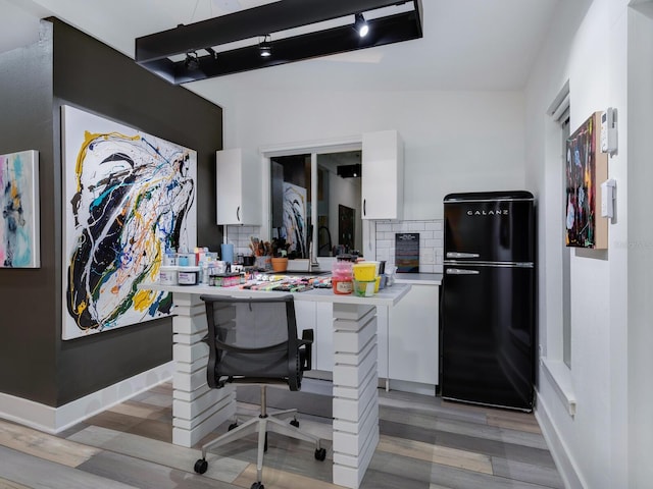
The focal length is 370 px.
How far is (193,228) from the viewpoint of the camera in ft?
12.3

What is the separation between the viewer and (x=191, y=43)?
180cm

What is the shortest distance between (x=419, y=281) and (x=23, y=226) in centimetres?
298

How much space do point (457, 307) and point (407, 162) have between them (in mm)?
1532

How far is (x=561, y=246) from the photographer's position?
8.03 ft

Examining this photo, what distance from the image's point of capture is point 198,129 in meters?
3.88

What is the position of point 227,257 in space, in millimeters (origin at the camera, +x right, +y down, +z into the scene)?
(-1108, 142, 4086)

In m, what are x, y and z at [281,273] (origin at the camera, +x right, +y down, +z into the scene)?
(-0.47, 0.30, 3.80)

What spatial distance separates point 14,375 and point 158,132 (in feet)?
7.30

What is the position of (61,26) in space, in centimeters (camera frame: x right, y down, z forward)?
(-180, -148, 250)

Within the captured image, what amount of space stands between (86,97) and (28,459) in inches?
95.1

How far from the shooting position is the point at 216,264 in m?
2.29

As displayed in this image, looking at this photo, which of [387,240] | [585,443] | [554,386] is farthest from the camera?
[387,240]

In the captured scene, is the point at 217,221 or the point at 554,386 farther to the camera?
the point at 217,221

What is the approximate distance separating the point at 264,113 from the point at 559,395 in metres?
3.77

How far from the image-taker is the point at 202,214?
3.91 m

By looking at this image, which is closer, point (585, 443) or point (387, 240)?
point (585, 443)

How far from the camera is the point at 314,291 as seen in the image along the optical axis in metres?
1.96

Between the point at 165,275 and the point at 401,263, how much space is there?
2.21 meters

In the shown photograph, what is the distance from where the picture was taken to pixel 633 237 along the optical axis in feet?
4.11

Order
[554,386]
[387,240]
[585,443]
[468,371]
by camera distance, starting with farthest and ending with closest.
1. [387,240]
2. [468,371]
3. [554,386]
4. [585,443]

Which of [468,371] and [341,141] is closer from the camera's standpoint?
[468,371]

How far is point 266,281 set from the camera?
7.55 ft
